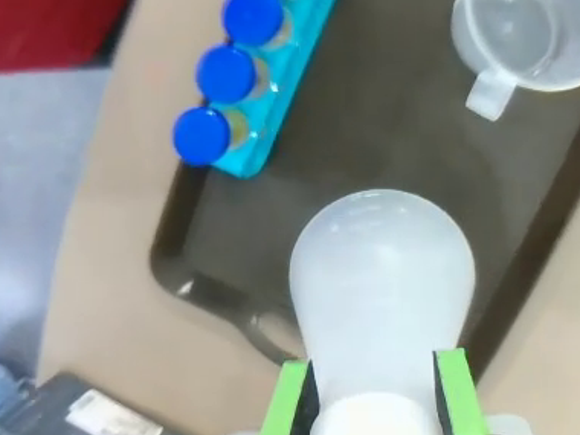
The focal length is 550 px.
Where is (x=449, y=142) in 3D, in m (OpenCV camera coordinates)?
(0.119, -0.057, 0.404)

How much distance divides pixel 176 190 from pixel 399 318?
288 millimetres

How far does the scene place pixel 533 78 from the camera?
11.98 inches

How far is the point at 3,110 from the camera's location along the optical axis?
1476 mm

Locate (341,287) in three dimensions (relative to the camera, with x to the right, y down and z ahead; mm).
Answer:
(17, 24, 188)

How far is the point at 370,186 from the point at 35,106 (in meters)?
1.33

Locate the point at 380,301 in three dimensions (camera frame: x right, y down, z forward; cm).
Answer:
(2.9, 2.7, 17.5)

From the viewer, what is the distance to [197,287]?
1.502ft

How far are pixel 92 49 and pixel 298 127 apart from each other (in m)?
0.33

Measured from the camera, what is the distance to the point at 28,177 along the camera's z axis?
1509 millimetres

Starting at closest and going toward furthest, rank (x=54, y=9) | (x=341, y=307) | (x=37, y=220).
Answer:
(x=341, y=307)
(x=54, y=9)
(x=37, y=220)

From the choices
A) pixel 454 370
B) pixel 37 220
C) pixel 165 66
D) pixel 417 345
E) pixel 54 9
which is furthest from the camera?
pixel 37 220

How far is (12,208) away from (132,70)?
4.321ft

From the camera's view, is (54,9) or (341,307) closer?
(341,307)

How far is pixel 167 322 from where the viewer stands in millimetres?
491

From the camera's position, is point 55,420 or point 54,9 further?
point 54,9

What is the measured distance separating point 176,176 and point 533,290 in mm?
286

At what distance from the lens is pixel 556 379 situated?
0.44 metres

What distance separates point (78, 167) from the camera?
57.81 inches

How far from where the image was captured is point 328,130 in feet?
1.38

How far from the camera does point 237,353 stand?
485mm

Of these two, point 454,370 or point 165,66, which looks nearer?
point 454,370

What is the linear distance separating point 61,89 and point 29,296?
65.4cm
